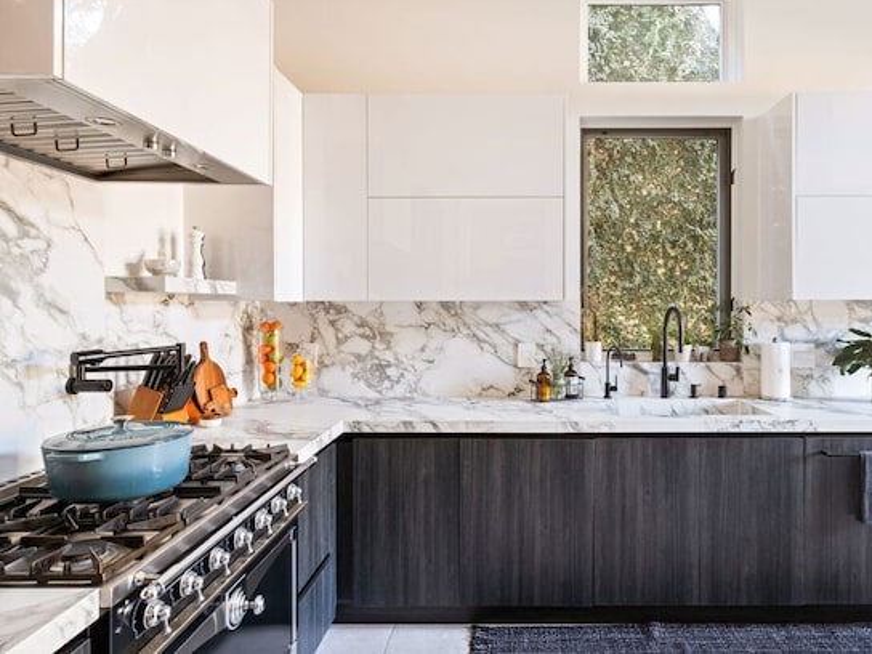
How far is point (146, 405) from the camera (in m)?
2.121
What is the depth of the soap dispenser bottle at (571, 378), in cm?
317.6
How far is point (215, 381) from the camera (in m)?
2.570
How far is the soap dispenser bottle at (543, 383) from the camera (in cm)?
308.4
